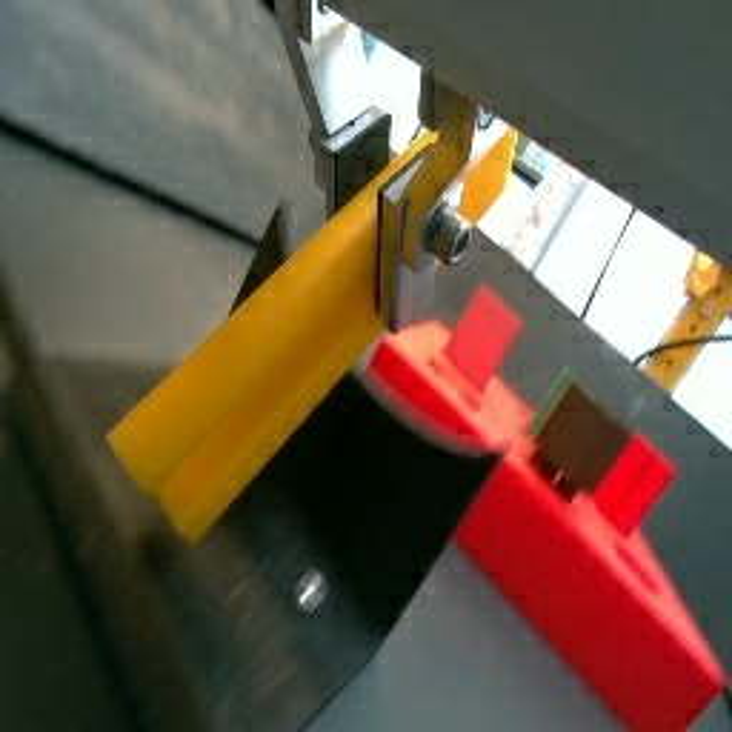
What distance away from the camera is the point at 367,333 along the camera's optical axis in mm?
139

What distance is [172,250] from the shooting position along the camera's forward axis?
0.298m

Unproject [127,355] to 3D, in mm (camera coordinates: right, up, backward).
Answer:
(-98, 3, -189)

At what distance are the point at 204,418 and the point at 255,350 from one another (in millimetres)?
18

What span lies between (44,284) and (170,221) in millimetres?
153

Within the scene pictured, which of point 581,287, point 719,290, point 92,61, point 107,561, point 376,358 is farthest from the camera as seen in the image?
point 581,287

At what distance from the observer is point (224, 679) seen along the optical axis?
11.3 centimetres

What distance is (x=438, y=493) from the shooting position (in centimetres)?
15.0

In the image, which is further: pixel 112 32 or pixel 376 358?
pixel 112 32

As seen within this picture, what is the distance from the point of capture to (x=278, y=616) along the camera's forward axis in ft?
0.451

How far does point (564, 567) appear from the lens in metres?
0.250

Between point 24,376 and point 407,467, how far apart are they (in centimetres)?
12.9

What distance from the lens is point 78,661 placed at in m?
0.099

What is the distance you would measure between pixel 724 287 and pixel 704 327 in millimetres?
41

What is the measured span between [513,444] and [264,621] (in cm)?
20.8

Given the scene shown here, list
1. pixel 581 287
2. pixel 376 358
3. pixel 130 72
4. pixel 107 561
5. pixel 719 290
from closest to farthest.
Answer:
pixel 107 561 → pixel 376 358 → pixel 130 72 → pixel 719 290 → pixel 581 287

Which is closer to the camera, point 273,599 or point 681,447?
point 273,599

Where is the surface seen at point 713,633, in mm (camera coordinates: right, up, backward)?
(352, -199, -439)

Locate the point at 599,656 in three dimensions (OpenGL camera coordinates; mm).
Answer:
(136, -122, -248)

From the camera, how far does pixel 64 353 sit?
6.54 inches

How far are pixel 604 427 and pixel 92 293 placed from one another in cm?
27.9

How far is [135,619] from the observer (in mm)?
111

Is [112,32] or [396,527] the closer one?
[396,527]
